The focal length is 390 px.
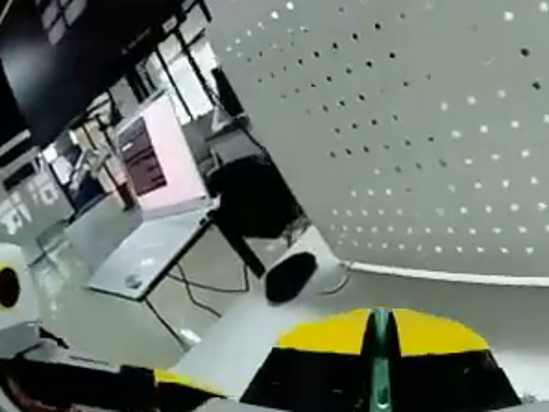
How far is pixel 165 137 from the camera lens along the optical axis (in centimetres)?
78.4

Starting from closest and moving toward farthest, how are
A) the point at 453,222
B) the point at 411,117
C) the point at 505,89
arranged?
the point at 505,89 → the point at 411,117 → the point at 453,222

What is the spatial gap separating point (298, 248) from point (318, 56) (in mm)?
416

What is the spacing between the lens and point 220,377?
0.497m

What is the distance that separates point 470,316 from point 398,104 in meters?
0.224

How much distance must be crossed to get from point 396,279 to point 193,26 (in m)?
5.728

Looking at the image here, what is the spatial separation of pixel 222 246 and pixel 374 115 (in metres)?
2.954

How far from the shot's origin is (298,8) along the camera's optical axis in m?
0.315

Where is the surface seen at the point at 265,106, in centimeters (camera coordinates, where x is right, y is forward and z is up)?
(-1.2, 44.6, 11.4)

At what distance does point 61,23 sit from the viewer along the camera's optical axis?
0.651 metres

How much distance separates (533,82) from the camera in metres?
0.206

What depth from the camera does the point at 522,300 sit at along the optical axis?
318mm

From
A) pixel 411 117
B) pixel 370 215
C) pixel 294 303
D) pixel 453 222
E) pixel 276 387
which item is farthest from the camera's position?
pixel 294 303

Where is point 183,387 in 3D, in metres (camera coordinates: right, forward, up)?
(-0.064, 0.230, -0.117)

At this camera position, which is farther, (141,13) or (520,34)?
(141,13)

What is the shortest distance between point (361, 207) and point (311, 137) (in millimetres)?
98

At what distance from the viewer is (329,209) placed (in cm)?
48.7

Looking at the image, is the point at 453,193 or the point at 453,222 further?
the point at 453,222

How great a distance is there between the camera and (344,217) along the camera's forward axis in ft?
1.553

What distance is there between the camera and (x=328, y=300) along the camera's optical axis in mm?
519

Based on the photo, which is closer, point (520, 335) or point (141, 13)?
point (520, 335)

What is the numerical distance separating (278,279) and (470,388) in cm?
54.2

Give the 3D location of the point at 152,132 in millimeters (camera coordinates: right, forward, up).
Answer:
(-269, 813, 146)
